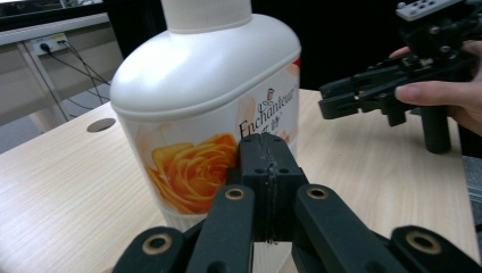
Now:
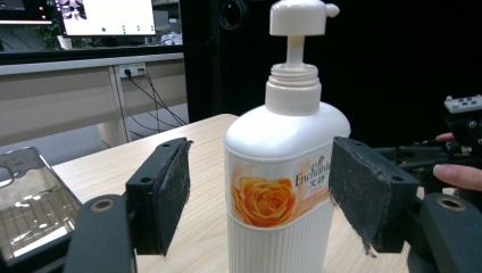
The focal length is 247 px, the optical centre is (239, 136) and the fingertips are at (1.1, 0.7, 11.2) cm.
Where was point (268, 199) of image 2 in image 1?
[205, 172]
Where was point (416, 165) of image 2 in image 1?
[376, 92]
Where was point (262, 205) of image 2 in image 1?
[197, 183]
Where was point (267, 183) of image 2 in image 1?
[196, 149]
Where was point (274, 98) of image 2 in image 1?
[176, 8]
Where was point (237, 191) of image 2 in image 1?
[154, 173]
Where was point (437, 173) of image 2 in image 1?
[399, 96]
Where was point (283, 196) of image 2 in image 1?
[227, 161]
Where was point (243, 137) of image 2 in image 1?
[137, 83]
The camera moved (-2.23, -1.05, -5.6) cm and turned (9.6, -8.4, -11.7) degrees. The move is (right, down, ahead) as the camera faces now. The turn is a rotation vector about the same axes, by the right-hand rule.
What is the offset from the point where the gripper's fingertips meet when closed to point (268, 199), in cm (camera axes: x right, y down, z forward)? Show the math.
Match in image 1: (205, 172)
Lens distortion: small
With the camera's turn undone = (205, 172) rotated by (-9.6, 8.4, 11.7) degrees = (230, 211)
Disparity in x = 230 - 268 = -38 px
Pixels from centre = 230 - 239 = -9 px
Depth = (focal length * move right - pixels from centre * move ahead) / disparity = (247 * (-2.23) - (-9) * (-5.6)) / (-38) = (-550.81 - 50.4) / (-38) = -601.21 / (-38) = 15.8 cm
Right of the camera = (x - centre x) * depth / focal length = (268 - 239) * 15.8 / 247 = 1.9 cm
Down from the camera = (y - centre y) * depth / focal length = (199 - 136) * 15.8 / 247 = 4.0 cm
From the fingertips = (right, down, depth) - fingertips = (1.9, 4.0, 15.8) - (1.1, 0.7, 11.2) = (0.8, 3.3, 4.6) cm
Between the fingers? no
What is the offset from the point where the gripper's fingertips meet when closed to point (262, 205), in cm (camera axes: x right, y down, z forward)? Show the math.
Match in image 1: (197, 183)
Lens distortion: small
With the camera's turn undone = (197, 183) rotated by (-9.6, 8.4, 11.7) degrees = (219, 220)
Disparity in x = 219 - 262 = -43 px
Pixels from centre = 219 - 239 = -20 px
Depth = (focal length * move right - pixels from centre * move ahead) / disparity = (247 * (-2.23) - (-20) * (-5.6)) / (-43) = (-550.81 - 112) / (-43) = -662.81 / (-43) = 15.4 cm
Right of the camera = (x - centre x) * depth / focal length = (262 - 239) * 15.4 / 247 = 1.4 cm
Down from the camera = (y - centre y) * depth / focal length = (205 - 136) * 15.4 / 247 = 4.3 cm
From the fingertips = (right, down, depth) - fingertips = (1.4, 4.3, 15.4) - (1.1, 0.7, 11.2) = (0.3, 3.6, 4.2) cm
Between the fingers? no
